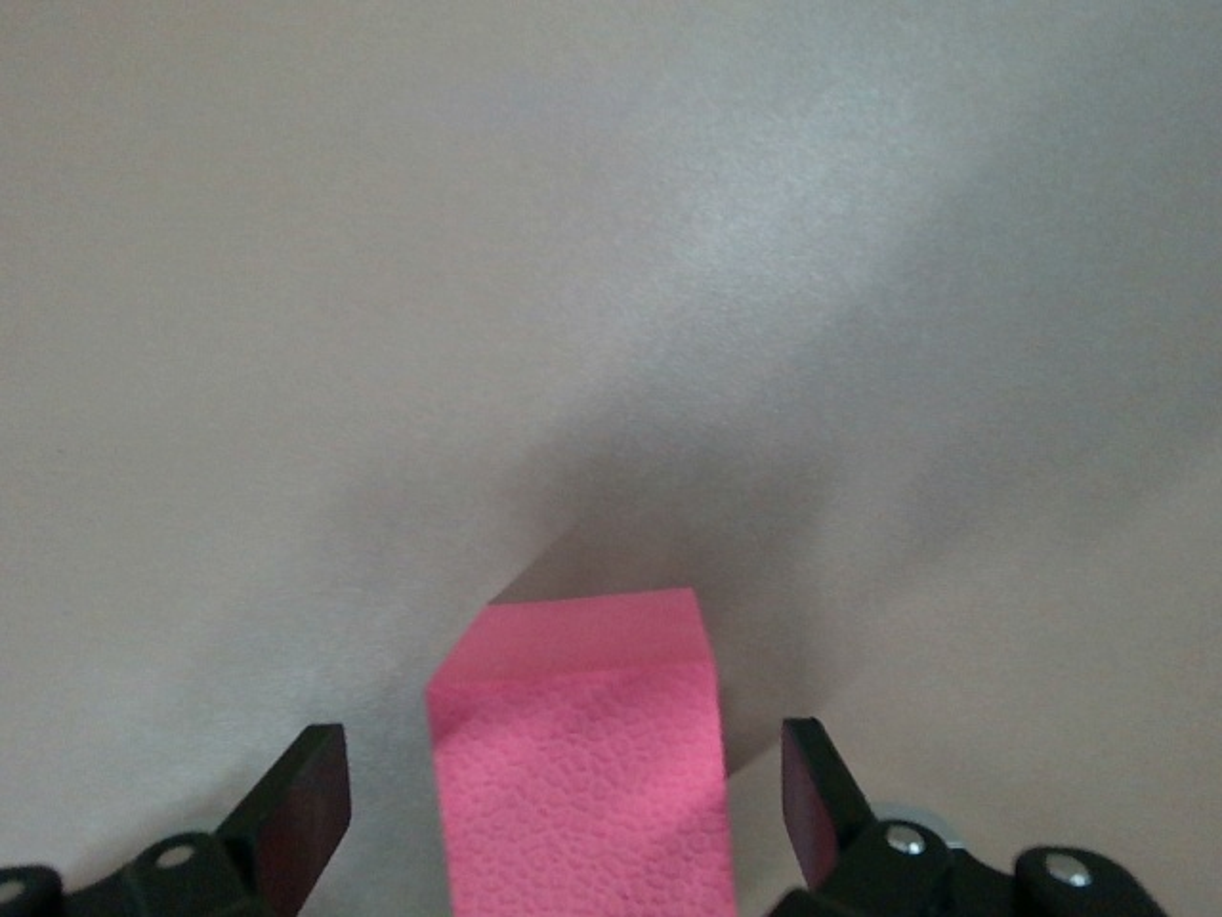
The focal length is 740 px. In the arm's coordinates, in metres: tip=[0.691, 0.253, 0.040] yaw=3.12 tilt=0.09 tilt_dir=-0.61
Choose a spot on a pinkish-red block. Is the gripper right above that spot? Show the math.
Pinkish-red block: pixel (583, 765)
Spot straight below the gripper: (566, 730)
Gap right in the image ≈ 0.005 m
Gap up in the image ≈ 0.000 m
Image right, in the arm's axes = (cos(yaw), sin(yaw)) = (cos(3.12), sin(3.12)) = (-1.000, 0.022)
Image up, in the arm's axes = (-sin(yaw), cos(yaw)) = (-0.022, -1.000)
Move = gap right * image right + gap up * image up = 0.005 * (-1.000, 0.022) + 0.000 * (-0.022, -1.000) = (-0.005, 0.000) m
Target = tip + move = (0.691, 0.253) + (-0.005, 0.000) = (0.686, 0.253) m
Distance to move = sqrt((-0.005)^2 + 0.000^2) = 0.005 m
Lined up (within 0.02 m)? 0.005 < 0.02, so yes
